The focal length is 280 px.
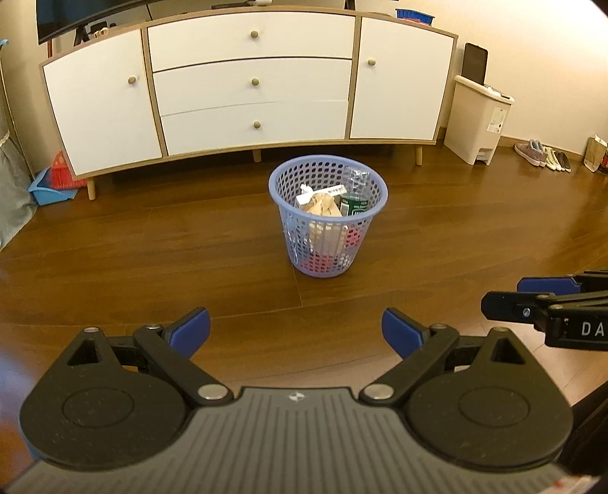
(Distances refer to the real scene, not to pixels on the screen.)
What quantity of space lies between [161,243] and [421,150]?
1.127 meters

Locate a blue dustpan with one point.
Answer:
(53, 186)

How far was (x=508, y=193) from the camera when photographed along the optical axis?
3.179ft

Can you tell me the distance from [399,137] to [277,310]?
787 mm

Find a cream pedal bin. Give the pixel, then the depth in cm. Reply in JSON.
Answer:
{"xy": [478, 118], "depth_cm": 99.7}

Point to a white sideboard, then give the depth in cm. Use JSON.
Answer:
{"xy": [251, 82], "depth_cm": 74.3}

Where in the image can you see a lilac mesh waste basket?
(289, 179)

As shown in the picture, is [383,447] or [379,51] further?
[379,51]

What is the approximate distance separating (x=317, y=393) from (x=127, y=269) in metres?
0.732

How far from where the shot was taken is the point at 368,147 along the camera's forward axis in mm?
1135

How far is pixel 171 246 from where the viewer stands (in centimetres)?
70.2

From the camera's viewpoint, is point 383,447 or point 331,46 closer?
point 383,447

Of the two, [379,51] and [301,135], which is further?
[301,135]

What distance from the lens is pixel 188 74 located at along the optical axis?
0.670m

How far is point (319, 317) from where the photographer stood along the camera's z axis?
22.41 inches

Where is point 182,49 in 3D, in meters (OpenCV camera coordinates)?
(-0.325, -0.539, 0.605)

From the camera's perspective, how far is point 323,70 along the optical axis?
2.487ft

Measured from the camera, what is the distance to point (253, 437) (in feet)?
0.152

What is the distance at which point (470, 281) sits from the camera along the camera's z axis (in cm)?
63.7

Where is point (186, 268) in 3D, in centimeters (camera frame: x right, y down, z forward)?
(-27.4, 6.3, 64.9)

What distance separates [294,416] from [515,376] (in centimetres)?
6.0

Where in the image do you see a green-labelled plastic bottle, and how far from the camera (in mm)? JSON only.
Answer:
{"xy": [353, 203], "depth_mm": 591}
